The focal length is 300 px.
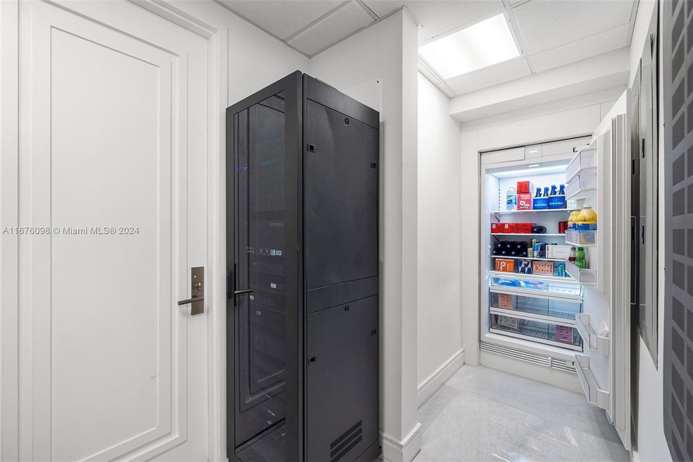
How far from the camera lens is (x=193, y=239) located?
1.68 m

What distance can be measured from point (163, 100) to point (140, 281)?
94cm

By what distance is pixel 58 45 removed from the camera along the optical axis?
1292 mm

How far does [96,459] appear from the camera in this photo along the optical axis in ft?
4.47

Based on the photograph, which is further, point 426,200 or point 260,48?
point 426,200

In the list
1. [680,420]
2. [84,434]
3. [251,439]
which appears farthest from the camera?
[251,439]

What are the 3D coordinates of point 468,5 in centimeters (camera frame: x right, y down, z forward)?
(72, -132, 176)

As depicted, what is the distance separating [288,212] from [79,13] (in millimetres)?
1261

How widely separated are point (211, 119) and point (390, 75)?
109 cm

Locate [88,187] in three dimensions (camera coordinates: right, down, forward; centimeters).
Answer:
(-117, -20, 136)

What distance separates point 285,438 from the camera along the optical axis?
1.45 meters

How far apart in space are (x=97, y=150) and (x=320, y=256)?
114cm

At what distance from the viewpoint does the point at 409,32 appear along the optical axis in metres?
1.85

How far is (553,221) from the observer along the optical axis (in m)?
3.12

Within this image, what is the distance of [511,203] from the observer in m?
3.19

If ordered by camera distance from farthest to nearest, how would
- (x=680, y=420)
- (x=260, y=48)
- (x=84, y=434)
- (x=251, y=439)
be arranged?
(x=260, y=48) > (x=251, y=439) > (x=84, y=434) > (x=680, y=420)

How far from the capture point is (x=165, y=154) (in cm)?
158

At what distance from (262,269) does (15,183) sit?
3.45 ft

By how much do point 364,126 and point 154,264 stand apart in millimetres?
1365

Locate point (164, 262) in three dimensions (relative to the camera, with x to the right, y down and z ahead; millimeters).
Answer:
(-957, 167, 1580)

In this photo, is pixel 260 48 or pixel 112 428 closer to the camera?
pixel 112 428

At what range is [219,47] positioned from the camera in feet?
5.71

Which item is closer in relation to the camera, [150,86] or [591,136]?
[150,86]
